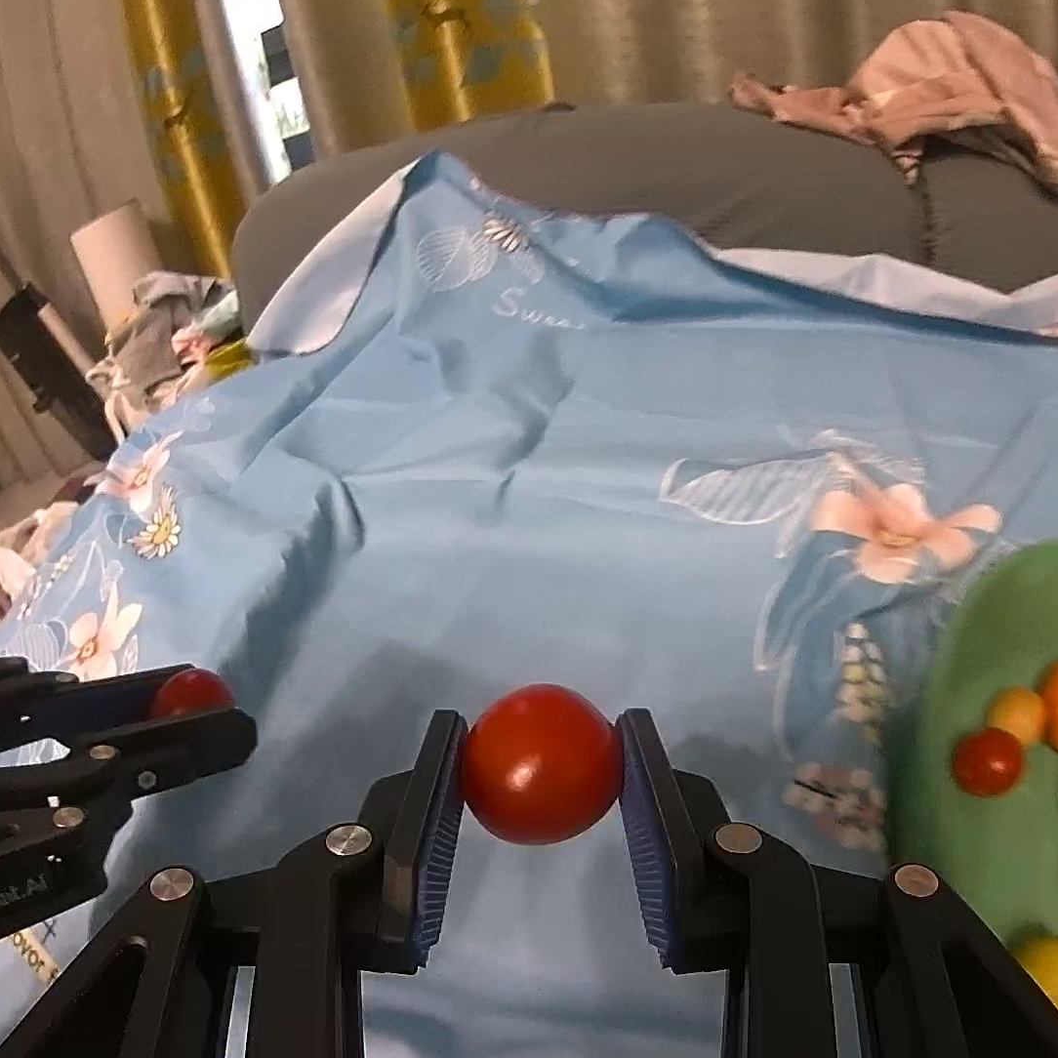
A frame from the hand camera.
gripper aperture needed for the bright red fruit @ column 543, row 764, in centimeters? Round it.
3 cm
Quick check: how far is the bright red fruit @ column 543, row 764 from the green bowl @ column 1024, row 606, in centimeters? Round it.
20 cm
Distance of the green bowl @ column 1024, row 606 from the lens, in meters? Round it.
0.18 m
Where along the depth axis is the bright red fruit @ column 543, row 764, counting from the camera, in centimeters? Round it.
10 cm
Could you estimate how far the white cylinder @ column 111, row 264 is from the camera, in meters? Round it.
0.81 m
